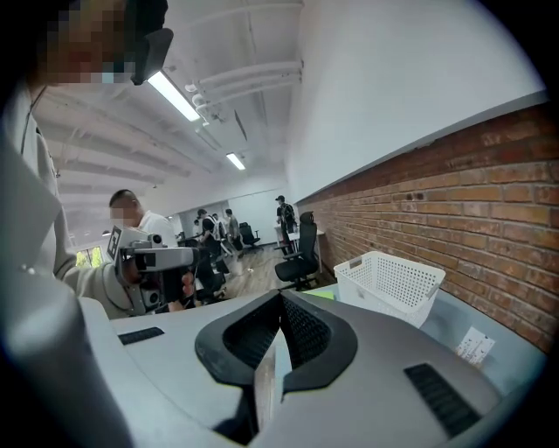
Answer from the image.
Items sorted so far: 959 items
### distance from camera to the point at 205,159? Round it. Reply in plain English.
About 3.7 metres from the camera.

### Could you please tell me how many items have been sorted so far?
So far, 959 items have been sorted.

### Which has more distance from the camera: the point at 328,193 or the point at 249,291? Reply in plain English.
The point at 249,291 is farther.

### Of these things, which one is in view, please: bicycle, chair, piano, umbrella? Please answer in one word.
Chair

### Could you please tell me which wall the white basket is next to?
The brick wall

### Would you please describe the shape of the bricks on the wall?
The bricks are rectangular.

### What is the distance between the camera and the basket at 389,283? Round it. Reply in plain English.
It's about 0.5 metres away.

